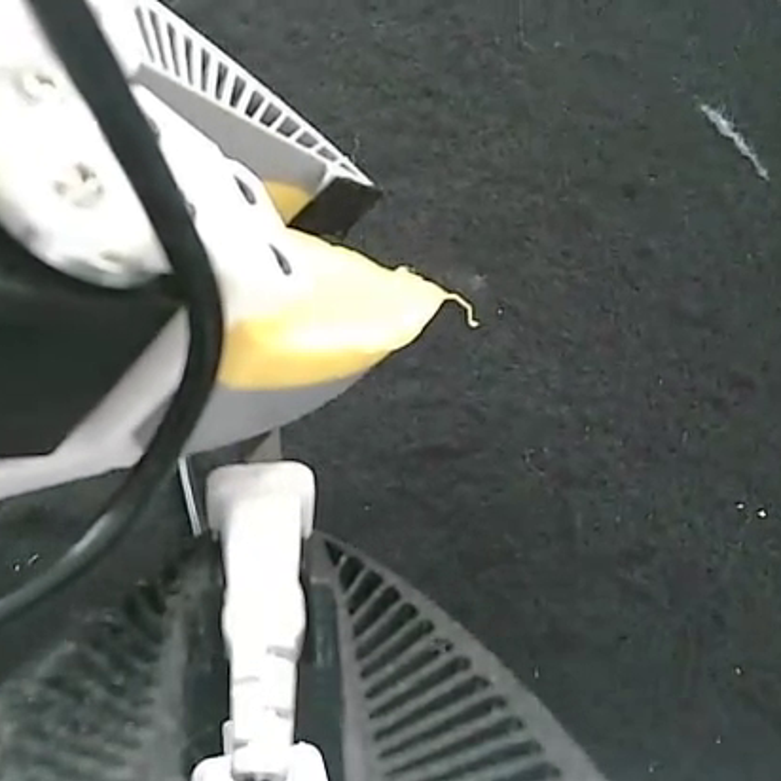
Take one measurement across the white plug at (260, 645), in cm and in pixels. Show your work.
Physical span ≈ 4.4 cm
Edges: (260, 465), (260, 778)
Span in pixels = 778 - 465 = 313 px
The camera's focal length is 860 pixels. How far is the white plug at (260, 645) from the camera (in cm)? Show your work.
Depth = focal length · physical span / span in pixels = 860 · 4.4 / 313 = 12.1 cm
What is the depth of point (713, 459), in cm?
24.6
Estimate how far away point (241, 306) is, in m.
0.096
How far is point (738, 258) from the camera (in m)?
0.274
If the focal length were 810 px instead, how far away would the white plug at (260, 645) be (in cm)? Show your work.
Depth = focal length · physical span / span in pixels = 810 · 4.4 / 313 = 11.4 cm
